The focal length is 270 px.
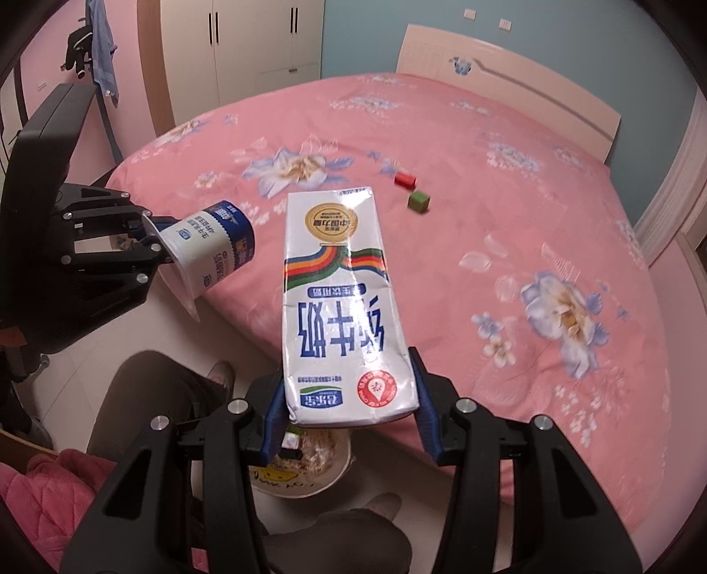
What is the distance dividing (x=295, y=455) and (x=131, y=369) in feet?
1.609

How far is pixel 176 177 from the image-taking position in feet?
1.634

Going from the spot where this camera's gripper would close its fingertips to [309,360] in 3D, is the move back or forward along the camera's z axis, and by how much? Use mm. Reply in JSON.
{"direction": "back", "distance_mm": 31}

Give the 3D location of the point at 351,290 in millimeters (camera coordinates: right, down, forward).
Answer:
(1, 0, 116)

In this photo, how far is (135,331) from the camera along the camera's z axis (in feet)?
2.724

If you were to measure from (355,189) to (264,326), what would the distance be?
0.791ft

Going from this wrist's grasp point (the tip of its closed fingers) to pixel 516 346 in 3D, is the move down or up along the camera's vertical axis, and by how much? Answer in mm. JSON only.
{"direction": "down", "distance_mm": 38}

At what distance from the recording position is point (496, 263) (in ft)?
1.347

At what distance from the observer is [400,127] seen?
29.97 inches

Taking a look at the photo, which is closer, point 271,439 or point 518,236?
point 271,439

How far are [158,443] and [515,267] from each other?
19.63 inches

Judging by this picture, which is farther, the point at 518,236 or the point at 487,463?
the point at 518,236

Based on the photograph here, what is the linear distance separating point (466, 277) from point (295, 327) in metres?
0.344

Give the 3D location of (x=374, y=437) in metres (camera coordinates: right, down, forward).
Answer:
(0.070, 0.436, 0.716)

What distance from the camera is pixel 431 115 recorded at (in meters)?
0.916

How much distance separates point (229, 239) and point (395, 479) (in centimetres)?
78.3

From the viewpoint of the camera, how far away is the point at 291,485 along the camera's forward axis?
1.510 feet

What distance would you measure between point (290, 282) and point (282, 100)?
1122 mm

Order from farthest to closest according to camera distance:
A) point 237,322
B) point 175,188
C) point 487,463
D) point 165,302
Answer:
point 165,302 → point 175,188 → point 237,322 → point 487,463

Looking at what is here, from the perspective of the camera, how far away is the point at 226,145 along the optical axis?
61.4 centimetres

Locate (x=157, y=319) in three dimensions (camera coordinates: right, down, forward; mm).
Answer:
(-763, 116, 874)

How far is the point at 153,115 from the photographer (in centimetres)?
148.0

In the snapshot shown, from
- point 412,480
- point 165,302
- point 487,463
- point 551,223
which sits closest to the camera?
point 487,463

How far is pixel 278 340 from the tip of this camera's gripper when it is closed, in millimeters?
221

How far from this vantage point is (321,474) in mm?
592

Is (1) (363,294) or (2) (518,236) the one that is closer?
(1) (363,294)

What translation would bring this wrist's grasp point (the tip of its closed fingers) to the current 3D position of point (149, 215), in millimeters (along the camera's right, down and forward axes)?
(-141, -89, 17)
